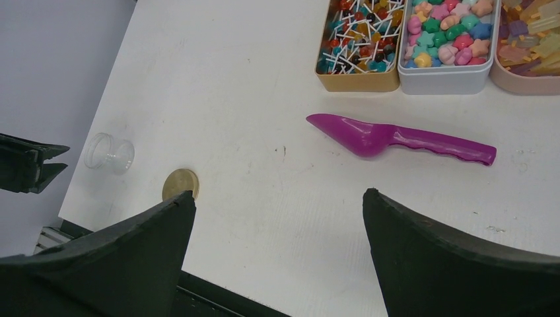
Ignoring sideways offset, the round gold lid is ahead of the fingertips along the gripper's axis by 23.3 cm.
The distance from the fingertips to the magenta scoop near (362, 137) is 23.8 cm.
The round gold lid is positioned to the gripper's left.
